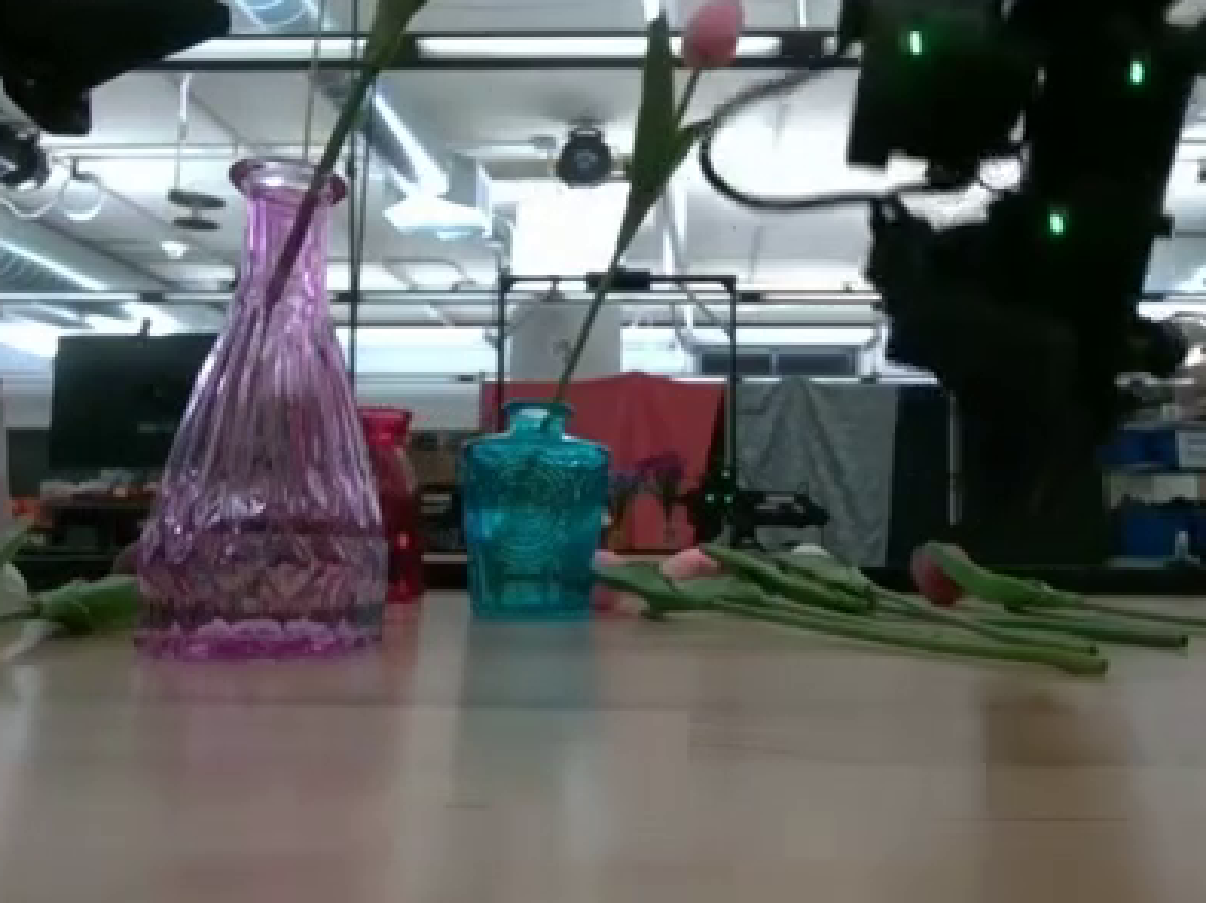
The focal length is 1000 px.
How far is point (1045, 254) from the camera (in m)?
0.396
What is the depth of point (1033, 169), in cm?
40.2
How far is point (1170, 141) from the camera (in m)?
0.385
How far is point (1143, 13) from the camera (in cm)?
40.4
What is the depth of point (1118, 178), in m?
0.382
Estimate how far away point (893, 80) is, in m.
0.387
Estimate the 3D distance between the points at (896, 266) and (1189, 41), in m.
0.136
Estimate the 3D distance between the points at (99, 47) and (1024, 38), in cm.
38.5
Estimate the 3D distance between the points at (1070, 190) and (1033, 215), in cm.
1.7
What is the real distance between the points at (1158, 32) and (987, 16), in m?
0.063
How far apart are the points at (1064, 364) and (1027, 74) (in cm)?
12.0
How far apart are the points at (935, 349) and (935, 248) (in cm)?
7.9
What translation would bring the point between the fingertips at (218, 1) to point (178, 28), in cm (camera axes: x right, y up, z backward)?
-2.1, -0.8, -0.8
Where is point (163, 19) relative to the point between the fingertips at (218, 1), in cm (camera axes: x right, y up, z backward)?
-2.7, -0.5, -0.8
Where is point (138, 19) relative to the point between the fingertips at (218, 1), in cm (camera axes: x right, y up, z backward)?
-3.7, -0.5, -0.6
